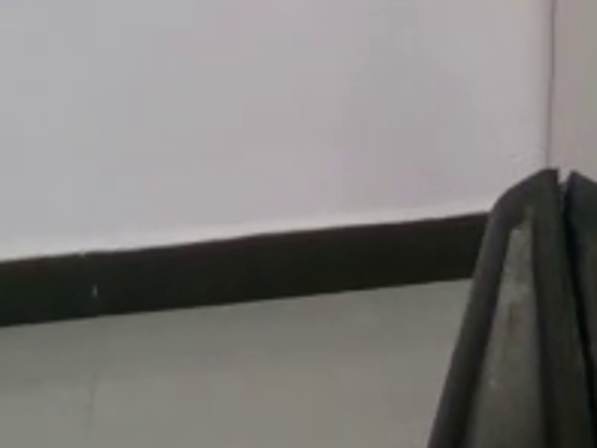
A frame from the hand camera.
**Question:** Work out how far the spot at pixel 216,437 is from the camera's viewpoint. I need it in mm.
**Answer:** Depth: 608 mm.

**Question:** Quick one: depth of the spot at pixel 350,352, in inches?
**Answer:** That's 25.0 in.

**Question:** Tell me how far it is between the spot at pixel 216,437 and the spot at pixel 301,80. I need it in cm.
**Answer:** Roughly 21.8 cm in a straight line.

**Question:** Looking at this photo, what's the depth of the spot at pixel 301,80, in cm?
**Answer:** Looks like 57.9 cm.

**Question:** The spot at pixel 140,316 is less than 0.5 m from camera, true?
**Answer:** no

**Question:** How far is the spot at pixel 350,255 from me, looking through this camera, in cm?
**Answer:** Depth: 64.9 cm.

